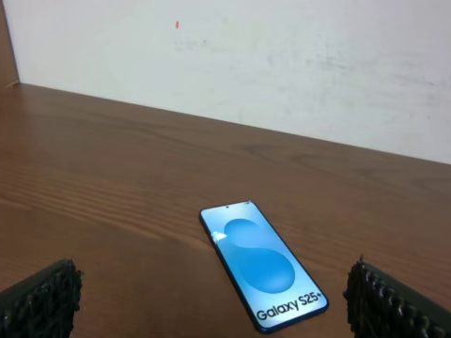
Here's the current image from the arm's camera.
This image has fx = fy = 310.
the phone located at (264, 268) offset left or right ... Right by 5cm.
axial distance tip to the phone located at (264, 268) ... 16cm.
